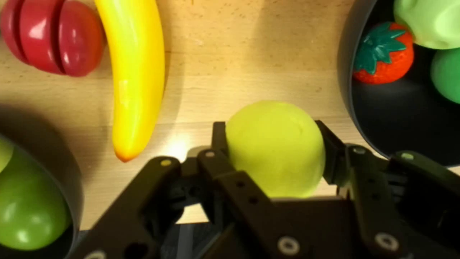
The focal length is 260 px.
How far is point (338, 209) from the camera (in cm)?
8.9
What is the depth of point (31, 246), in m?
0.23
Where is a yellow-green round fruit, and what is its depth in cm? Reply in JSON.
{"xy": [276, 154], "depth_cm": 13.3}
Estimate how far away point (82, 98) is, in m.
0.24
